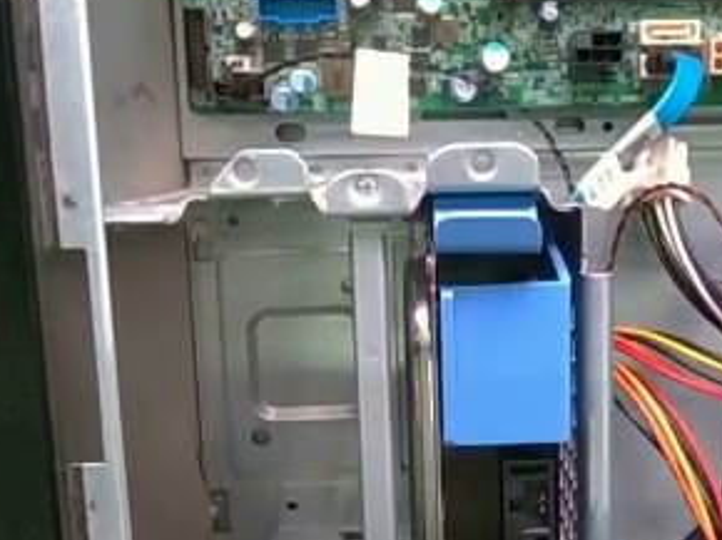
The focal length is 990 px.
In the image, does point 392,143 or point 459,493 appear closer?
point 459,493

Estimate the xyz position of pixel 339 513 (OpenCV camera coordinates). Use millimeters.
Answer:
(-7, 80, 323)

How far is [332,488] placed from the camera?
323 millimetres

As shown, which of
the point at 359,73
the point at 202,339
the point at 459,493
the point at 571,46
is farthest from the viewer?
the point at 202,339

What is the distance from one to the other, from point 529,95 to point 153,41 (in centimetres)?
10.7

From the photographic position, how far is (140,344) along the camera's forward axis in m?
0.257

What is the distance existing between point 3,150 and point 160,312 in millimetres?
142

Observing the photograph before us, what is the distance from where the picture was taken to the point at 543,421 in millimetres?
158

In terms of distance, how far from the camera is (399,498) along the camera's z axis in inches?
6.63

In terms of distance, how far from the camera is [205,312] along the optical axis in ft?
1.049

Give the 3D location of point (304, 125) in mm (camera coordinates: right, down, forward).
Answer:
(-16, -43, 300)

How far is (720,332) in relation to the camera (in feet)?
0.912

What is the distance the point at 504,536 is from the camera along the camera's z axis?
0.542 ft

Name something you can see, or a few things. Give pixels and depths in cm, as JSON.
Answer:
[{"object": "disk", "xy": [504, 354], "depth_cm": 15.7}]

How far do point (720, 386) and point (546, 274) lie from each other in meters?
0.107

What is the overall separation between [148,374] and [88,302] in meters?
0.112

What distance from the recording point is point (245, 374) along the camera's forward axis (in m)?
0.321

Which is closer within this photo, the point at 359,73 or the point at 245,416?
the point at 359,73
